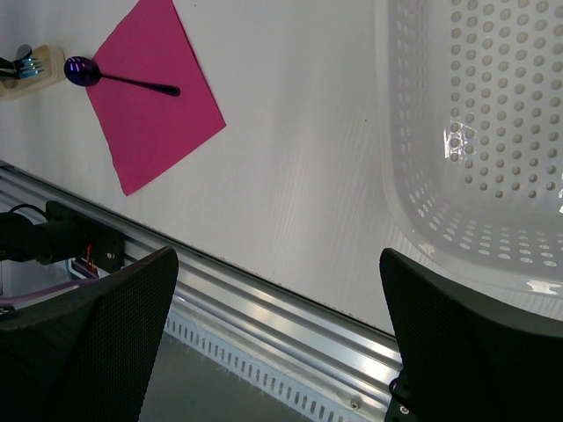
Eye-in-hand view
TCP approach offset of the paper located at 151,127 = 28.7cm
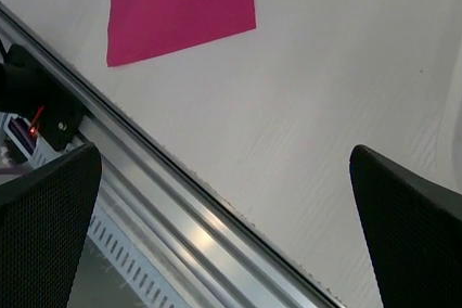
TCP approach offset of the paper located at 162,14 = 30.4cm
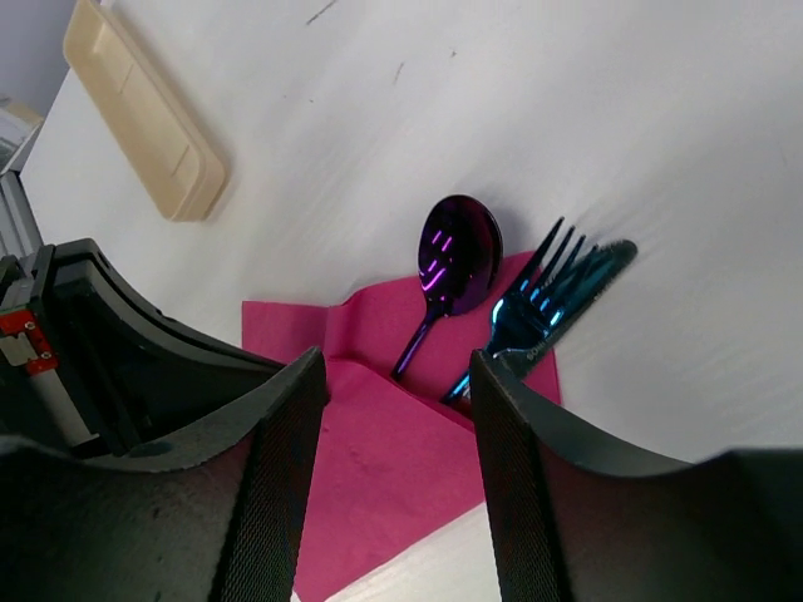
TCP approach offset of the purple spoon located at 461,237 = 5.6cm
